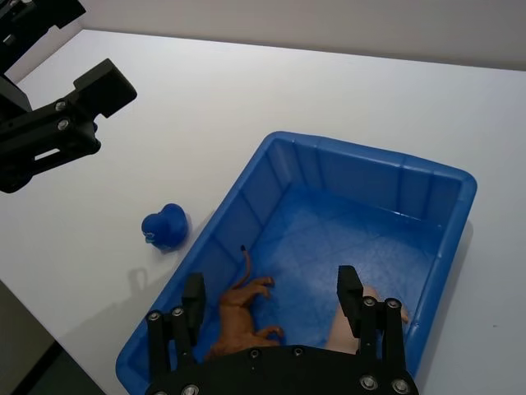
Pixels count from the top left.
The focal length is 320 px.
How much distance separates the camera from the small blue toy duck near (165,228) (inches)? I'd say 13.4 inches.
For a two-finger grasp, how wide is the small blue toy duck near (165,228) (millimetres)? Around 47 millimetres, I'd say.
